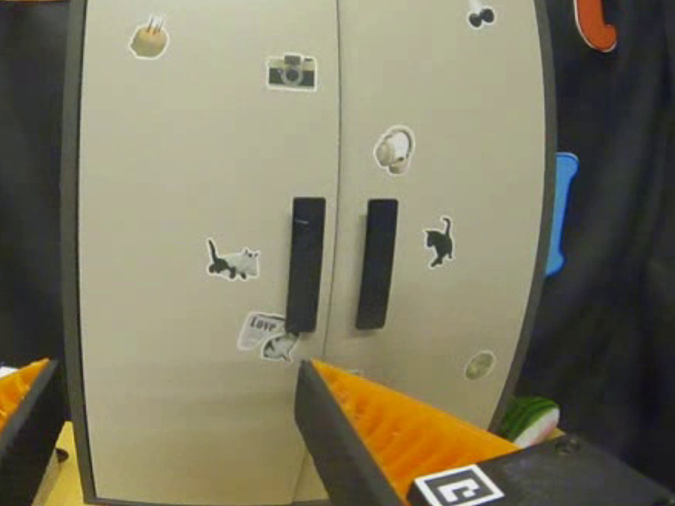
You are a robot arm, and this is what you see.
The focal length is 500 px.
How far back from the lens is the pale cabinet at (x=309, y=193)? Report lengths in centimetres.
44.5 cm

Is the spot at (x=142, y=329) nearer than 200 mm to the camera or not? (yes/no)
No

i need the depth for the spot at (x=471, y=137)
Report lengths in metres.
0.471 m

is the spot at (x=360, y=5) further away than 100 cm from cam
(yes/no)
No

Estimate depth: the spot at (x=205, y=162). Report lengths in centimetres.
41.8 cm

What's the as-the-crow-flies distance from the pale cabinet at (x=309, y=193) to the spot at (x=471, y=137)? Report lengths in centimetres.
17.6 cm

